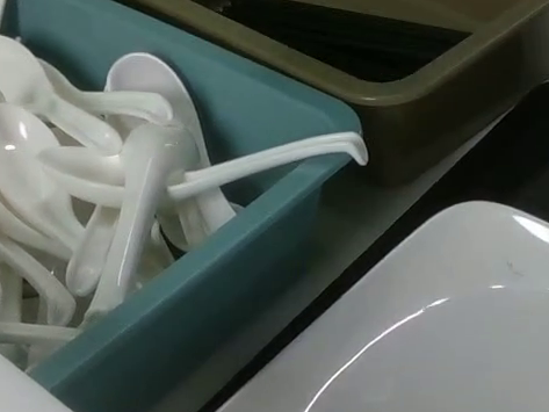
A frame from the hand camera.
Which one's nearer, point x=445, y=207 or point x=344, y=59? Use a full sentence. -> Of point x=344, y=59 and point x=445, y=207, the one nearer the lens is point x=445, y=207.
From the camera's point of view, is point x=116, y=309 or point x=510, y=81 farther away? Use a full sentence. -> Given point x=510, y=81 and point x=116, y=309, the farther one from the lens is point x=510, y=81.
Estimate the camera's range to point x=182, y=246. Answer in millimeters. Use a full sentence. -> Looking through the camera, point x=182, y=246 is about 496 mm away.
